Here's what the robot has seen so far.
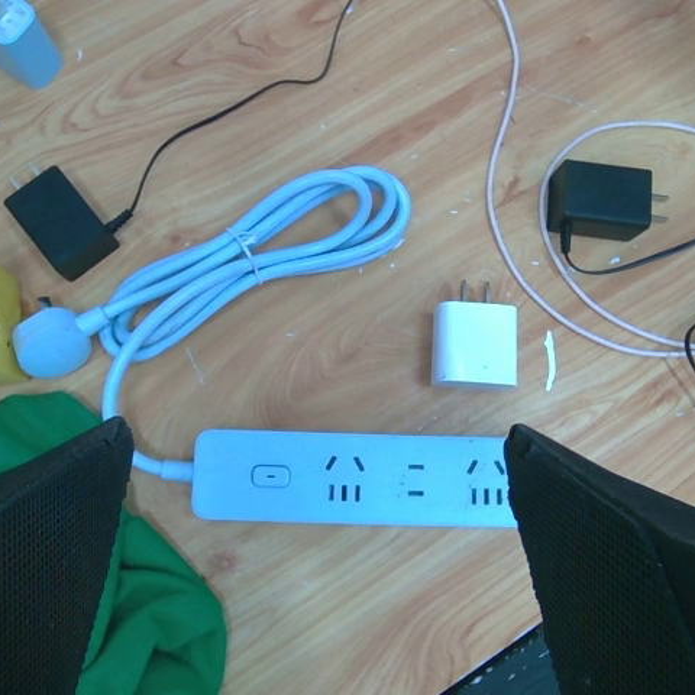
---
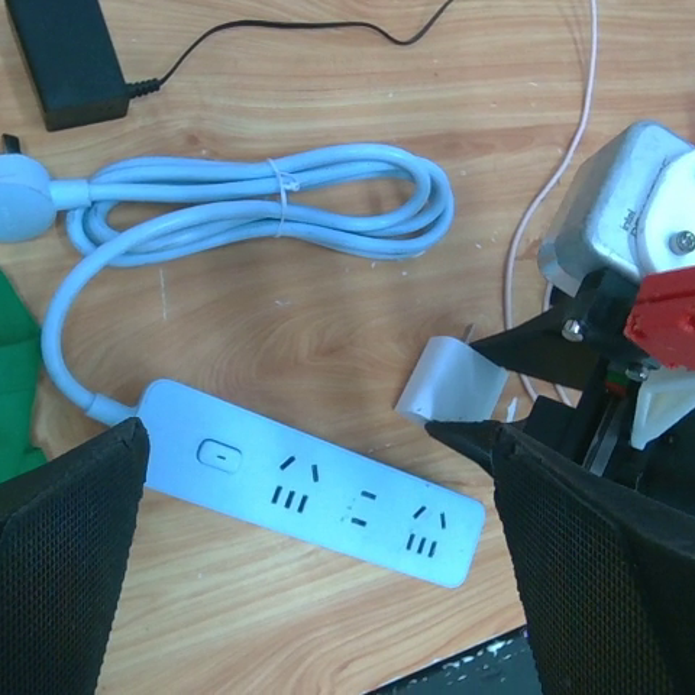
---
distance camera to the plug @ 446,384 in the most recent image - 300 mm.
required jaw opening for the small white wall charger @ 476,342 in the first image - 44 mm.
